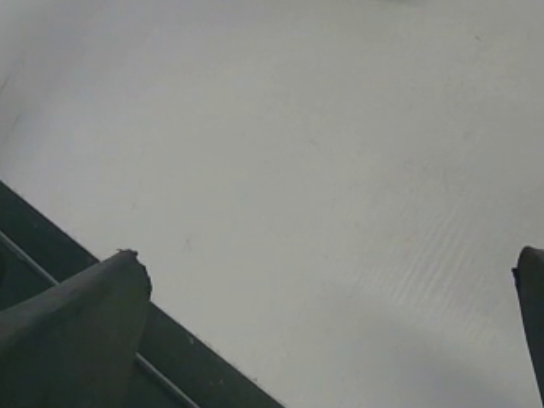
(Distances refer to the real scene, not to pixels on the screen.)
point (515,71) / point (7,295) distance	38 cm
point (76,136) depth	49 cm
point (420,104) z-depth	34 cm
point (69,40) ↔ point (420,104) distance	32 cm
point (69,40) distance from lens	53 cm
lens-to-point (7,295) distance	48 cm
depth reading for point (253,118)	40 cm
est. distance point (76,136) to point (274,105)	18 cm
